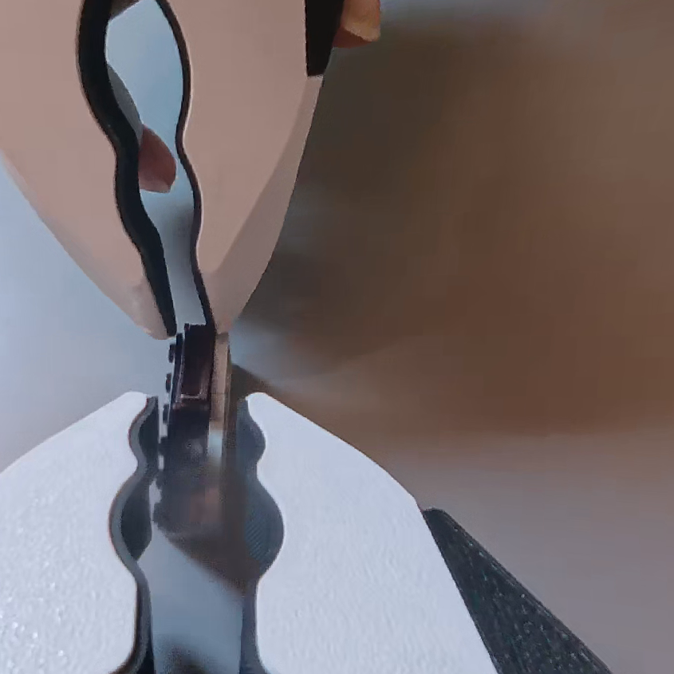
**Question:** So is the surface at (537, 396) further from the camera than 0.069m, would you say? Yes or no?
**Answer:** Yes

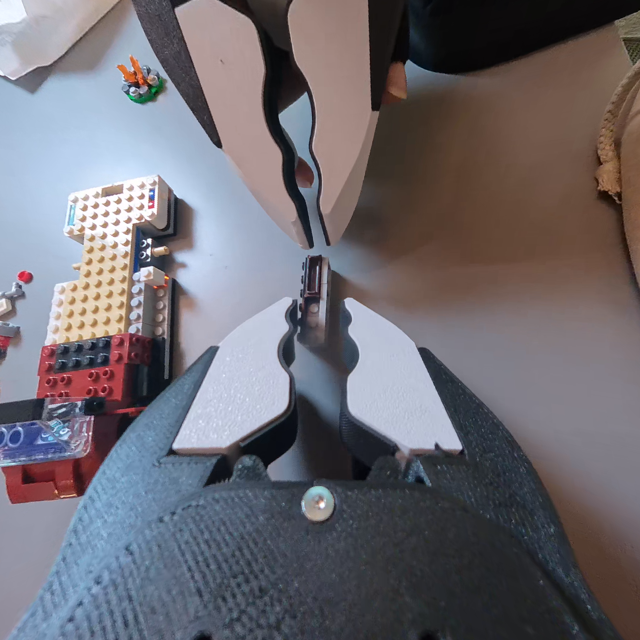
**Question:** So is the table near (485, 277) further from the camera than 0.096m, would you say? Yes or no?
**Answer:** Yes

